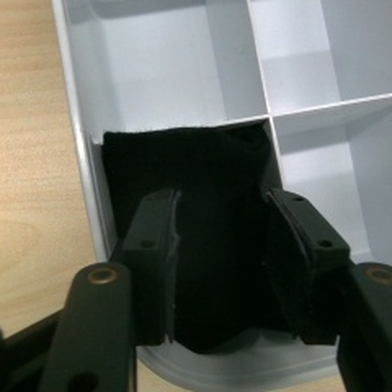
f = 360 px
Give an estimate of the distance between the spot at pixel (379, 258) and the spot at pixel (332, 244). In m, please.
0.124 m.
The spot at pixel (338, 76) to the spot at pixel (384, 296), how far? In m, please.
0.151 m.
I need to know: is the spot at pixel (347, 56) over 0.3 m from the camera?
No.
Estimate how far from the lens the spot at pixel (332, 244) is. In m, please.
0.075 m.
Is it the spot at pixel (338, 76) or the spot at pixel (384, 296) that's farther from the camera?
The spot at pixel (338, 76).
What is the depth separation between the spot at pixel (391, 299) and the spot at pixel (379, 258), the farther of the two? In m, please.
0.117 m.
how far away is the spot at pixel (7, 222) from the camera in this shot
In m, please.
0.164 m.
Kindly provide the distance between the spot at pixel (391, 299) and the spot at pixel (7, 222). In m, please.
0.160 m.
